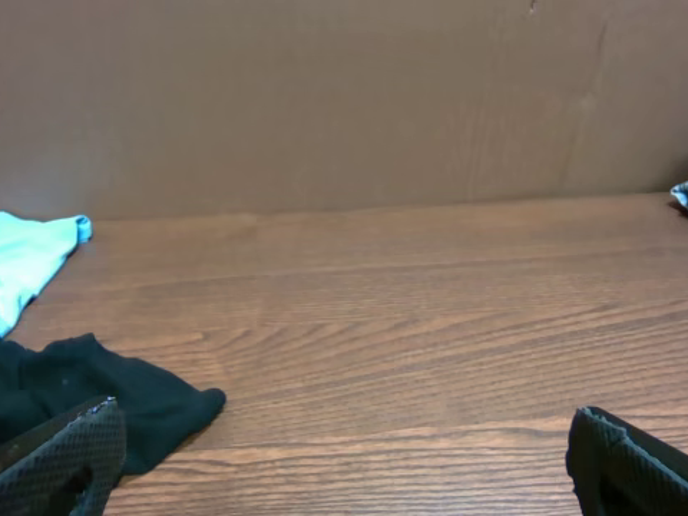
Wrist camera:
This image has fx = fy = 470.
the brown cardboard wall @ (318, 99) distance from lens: 54.5 centimeters.
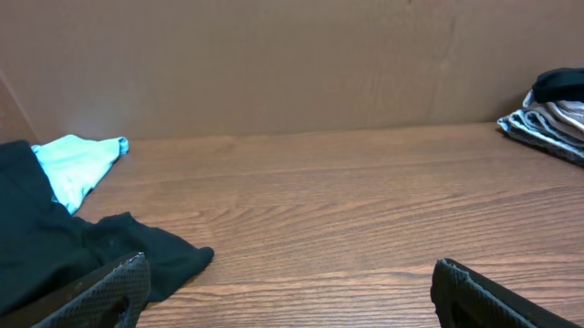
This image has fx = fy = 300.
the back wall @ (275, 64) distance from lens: 54.5 centimeters.
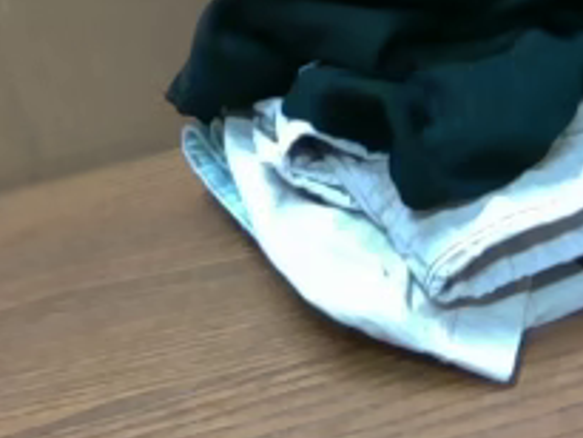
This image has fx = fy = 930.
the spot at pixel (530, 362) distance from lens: 38.2 centimeters.
